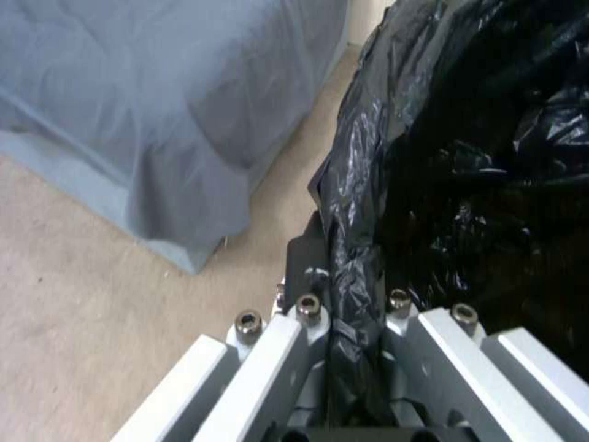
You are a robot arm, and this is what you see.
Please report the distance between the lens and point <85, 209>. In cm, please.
68.0
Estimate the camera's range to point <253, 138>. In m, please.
0.515
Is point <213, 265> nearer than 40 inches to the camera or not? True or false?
true
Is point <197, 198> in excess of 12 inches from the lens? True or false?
true
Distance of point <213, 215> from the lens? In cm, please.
43.5
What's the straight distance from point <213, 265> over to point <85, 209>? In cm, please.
34.3
